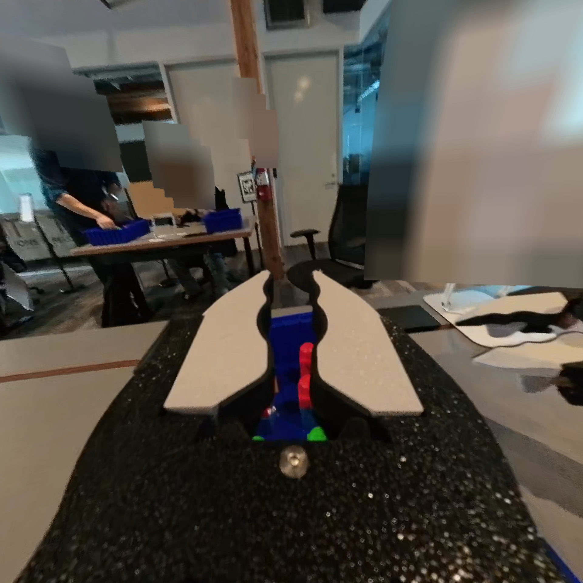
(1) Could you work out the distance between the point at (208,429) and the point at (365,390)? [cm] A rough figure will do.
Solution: 4cm.
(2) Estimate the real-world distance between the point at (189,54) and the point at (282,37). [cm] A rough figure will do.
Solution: 112cm.
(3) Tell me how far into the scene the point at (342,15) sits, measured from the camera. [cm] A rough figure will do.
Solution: 284cm.
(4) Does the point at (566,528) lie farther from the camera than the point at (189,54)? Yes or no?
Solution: No.
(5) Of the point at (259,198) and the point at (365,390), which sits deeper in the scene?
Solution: The point at (259,198).
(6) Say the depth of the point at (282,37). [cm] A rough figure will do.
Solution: 288cm.
